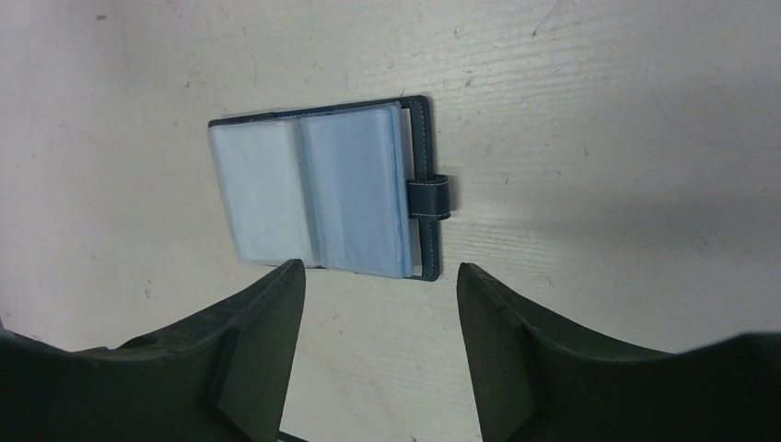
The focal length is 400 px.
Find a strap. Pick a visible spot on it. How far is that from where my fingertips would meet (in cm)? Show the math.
Where the fingertips would meet: at (379, 269), depth ≈ 14.9 cm
Strap: at (426, 192), depth ≈ 21.0 cm
Ahead = object depth - fingertip depth = 21.0 - 14.9 = 6.1 cm
Right of the fingertips ≈ 2.4 cm
Down from the fingertips ≈ -3.3 cm
Distance = √(ahead² + right² + down²) = √(6.1² + 2.4² + (-3.3)²) = 7.3 cm
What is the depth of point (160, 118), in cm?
30.6
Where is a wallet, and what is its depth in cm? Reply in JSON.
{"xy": [337, 193], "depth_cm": 23.9}
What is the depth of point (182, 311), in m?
0.361
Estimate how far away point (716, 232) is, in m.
0.171
